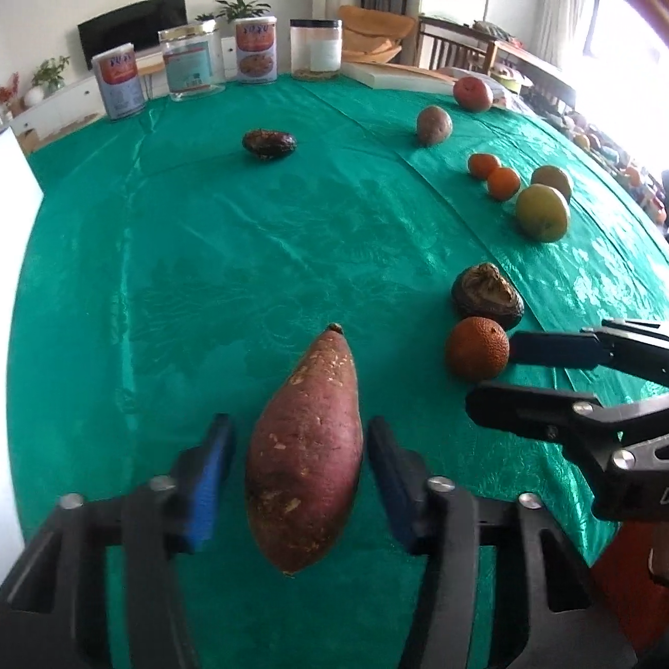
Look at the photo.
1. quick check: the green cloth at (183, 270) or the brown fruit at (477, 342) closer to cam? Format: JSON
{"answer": "brown fruit"}
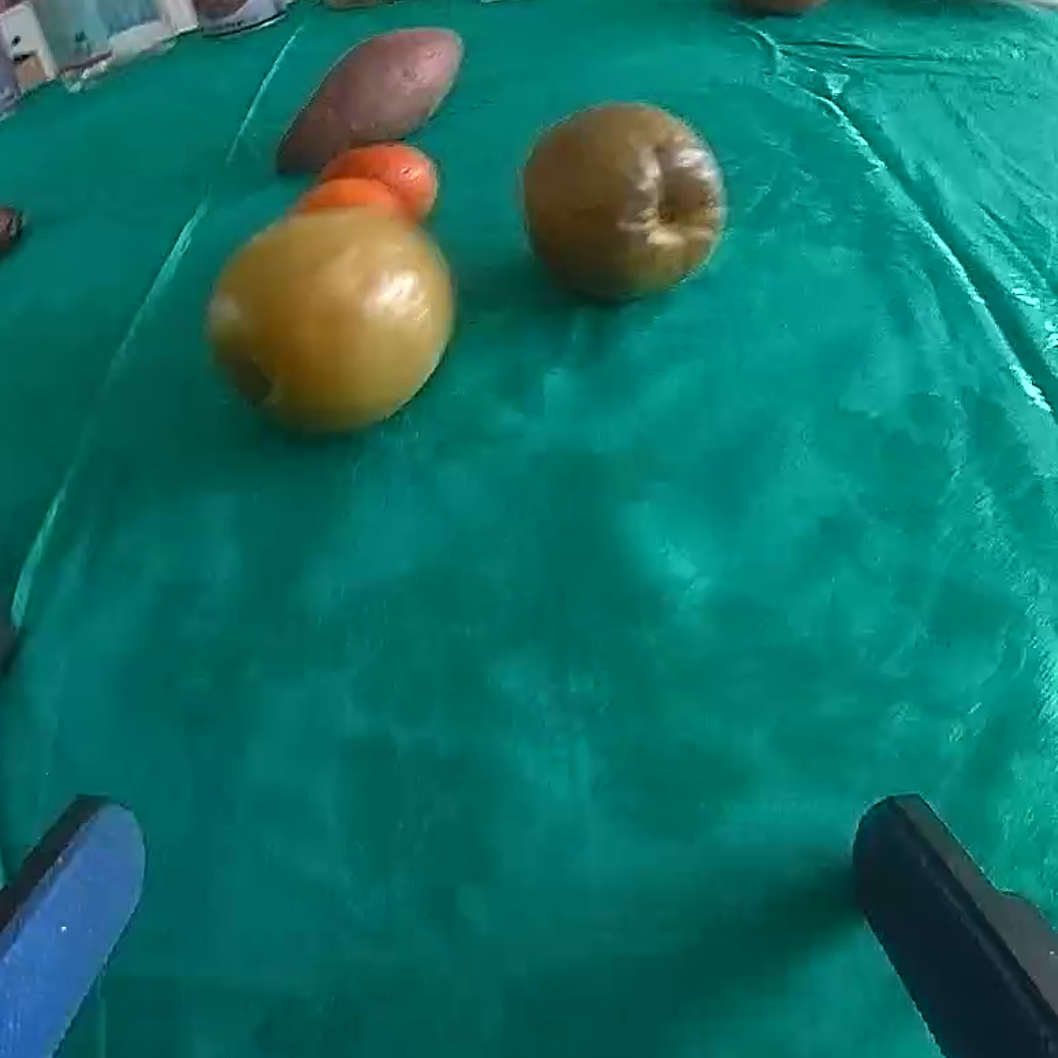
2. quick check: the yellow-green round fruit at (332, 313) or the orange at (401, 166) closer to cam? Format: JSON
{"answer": "yellow-green round fruit"}
